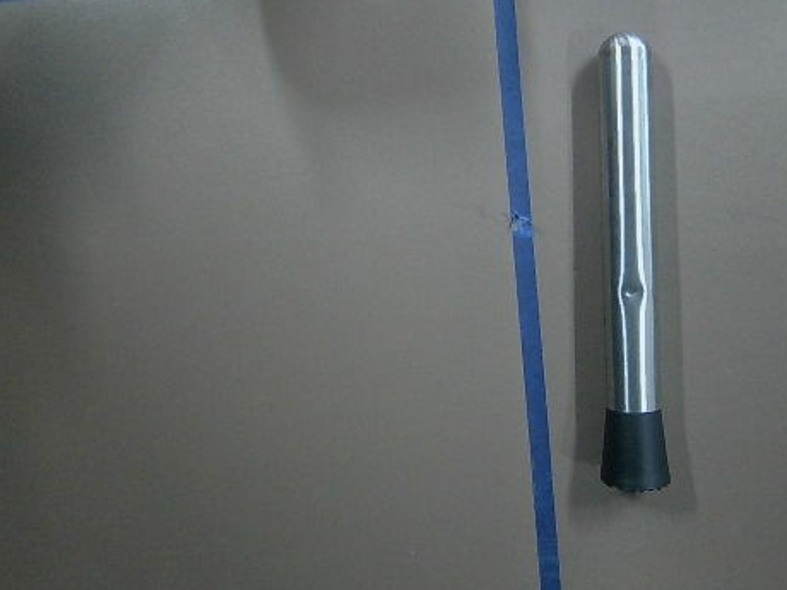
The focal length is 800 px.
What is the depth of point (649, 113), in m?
0.37
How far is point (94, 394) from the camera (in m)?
0.40
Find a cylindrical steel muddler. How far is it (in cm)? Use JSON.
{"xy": [632, 464], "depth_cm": 35.8}
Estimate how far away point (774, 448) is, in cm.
38.1
